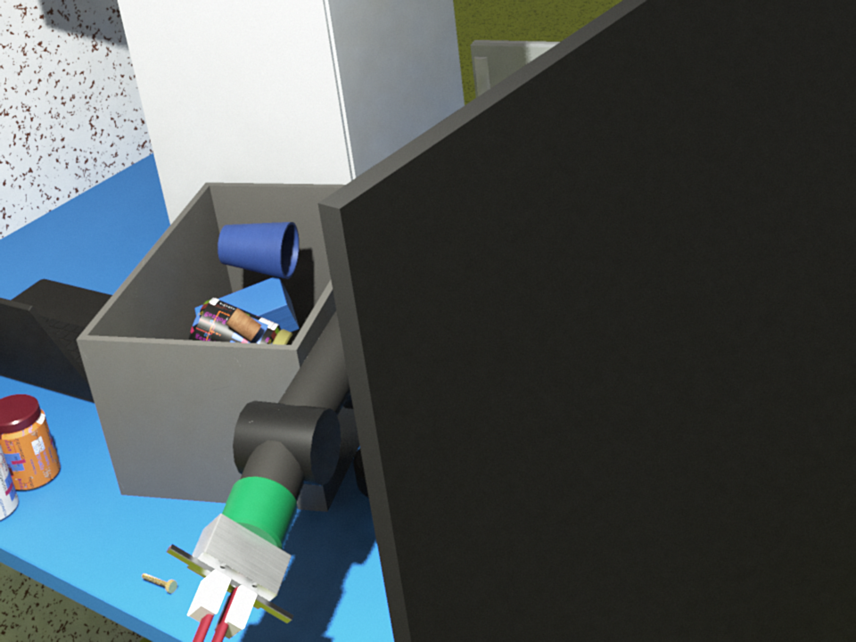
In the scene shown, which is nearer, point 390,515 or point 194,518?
point 390,515

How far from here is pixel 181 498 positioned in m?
1.699

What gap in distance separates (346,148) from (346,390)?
47.8 centimetres

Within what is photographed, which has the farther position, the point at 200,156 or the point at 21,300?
the point at 21,300

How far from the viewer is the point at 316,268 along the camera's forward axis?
1.932m

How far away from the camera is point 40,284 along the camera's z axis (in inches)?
85.24

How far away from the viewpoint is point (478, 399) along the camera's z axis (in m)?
1.212

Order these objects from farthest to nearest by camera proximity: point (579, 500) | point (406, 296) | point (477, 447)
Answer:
1. point (579, 500)
2. point (477, 447)
3. point (406, 296)

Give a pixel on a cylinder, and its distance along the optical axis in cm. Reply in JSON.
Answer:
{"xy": [243, 325], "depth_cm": 167.2}

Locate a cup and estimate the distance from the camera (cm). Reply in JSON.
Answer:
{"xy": [260, 247], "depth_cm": 177.0}

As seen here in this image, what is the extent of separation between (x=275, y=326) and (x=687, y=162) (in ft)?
1.796

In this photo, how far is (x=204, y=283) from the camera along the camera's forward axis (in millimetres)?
1902

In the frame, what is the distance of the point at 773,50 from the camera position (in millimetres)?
1519

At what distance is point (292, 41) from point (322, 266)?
306 millimetres

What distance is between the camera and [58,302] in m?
2.112

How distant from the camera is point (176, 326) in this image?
182.5 cm

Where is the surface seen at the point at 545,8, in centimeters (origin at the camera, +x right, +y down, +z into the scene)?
(44.8, -119.4, 555.3)

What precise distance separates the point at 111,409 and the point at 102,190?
2.897 feet

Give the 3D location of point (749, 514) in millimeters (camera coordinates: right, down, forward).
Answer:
(396, 239, 1791)
